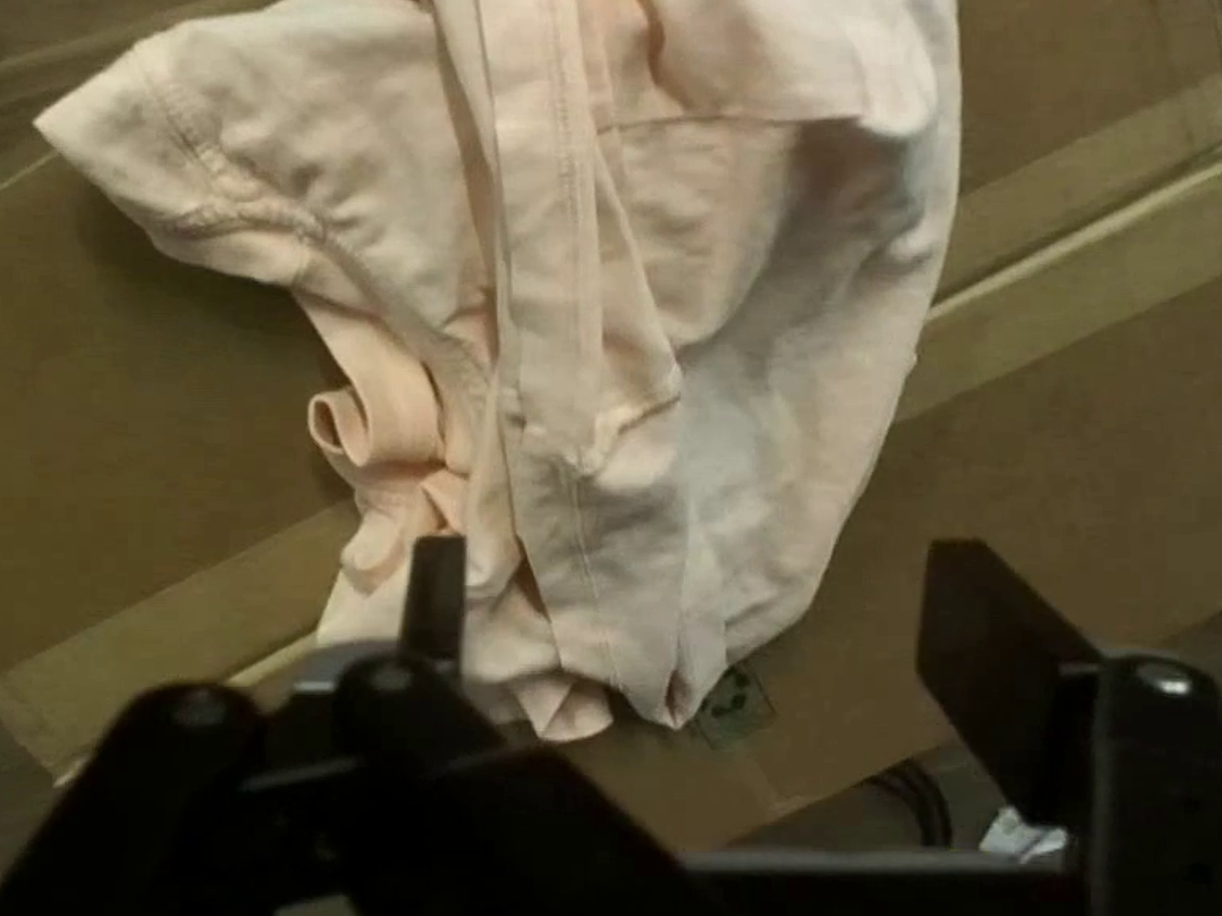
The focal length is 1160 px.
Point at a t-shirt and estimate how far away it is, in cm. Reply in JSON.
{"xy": [770, 214], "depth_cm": 30.1}
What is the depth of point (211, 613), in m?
0.40
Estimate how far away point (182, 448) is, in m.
0.38
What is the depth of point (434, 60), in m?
0.29
